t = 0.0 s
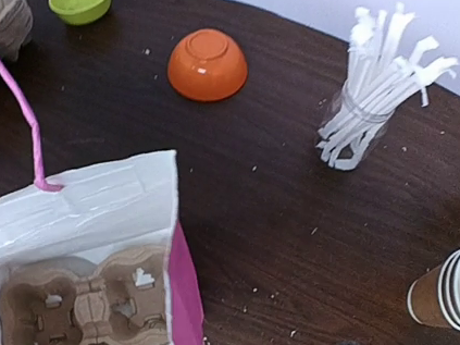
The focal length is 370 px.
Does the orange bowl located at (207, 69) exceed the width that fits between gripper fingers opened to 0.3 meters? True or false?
False.
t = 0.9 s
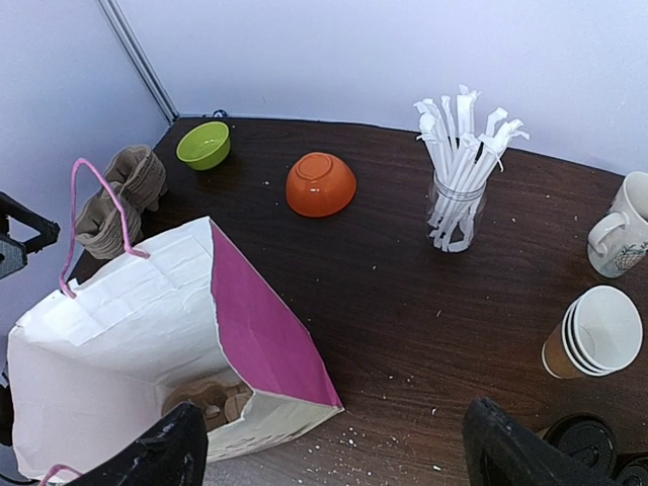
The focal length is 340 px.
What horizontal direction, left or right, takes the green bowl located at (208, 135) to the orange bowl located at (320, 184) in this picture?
Right.
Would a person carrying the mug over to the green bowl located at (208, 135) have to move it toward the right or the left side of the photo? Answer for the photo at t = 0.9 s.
Left.
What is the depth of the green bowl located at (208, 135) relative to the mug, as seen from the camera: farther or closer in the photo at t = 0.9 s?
Farther.
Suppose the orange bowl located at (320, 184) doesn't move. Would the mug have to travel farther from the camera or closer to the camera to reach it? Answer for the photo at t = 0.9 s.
Farther.
